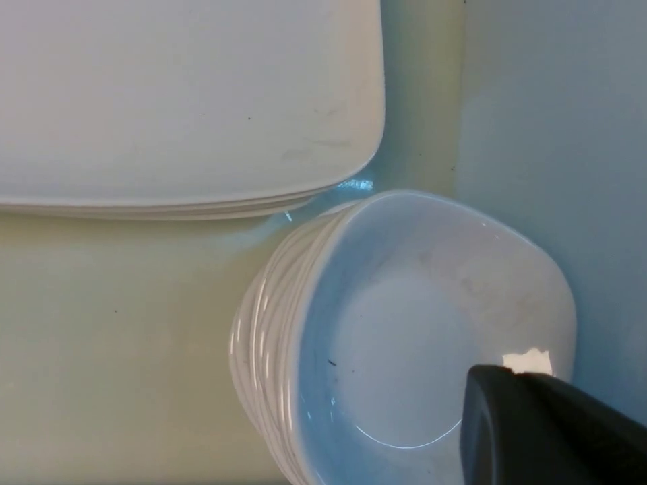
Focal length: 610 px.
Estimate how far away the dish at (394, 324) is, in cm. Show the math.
Physical span ≈ 15.1 cm
Edge pixels: (231, 337), (575, 337)
Span in pixels = 575 - 231 = 344 px
Distance from the camera = focal length · physical span / span in pixels = 610 · 15.1 / 344 = 26.8 cm
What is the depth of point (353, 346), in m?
0.244
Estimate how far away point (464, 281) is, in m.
0.259
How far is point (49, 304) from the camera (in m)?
0.259
